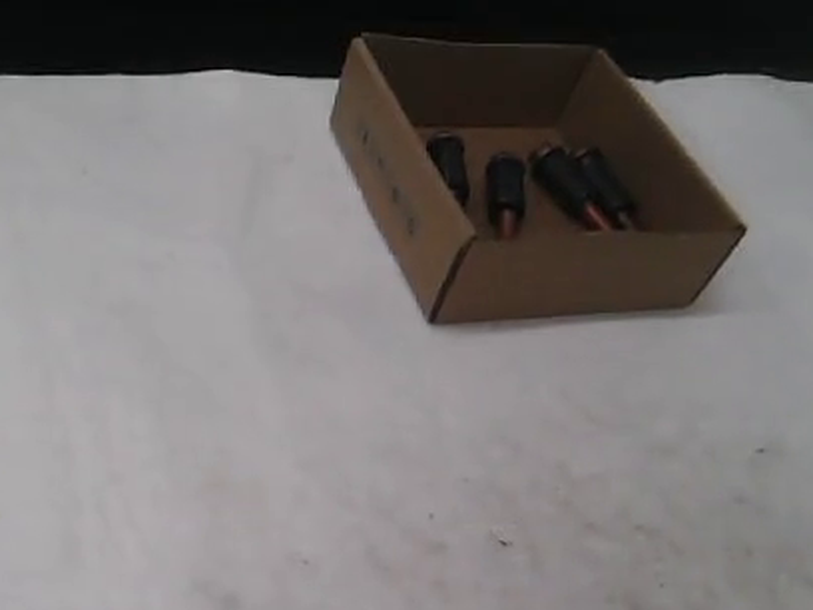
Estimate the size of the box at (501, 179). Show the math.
Real span ~ 16.9 cm
Edges: (355, 179), (708, 179)
Apparent span = 708 - 355 = 353 px
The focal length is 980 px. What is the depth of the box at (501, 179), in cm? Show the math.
Distance from the camera = focal length * real span / apparent span = 980 * 16.9 / 353 = 46.9 cm
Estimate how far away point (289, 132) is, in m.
0.530
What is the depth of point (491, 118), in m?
0.553
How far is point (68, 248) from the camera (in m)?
0.438
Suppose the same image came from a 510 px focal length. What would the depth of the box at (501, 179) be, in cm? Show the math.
Distance from the camera = focal length * real span / apparent span = 510 * 16.9 / 353 = 24.4 cm
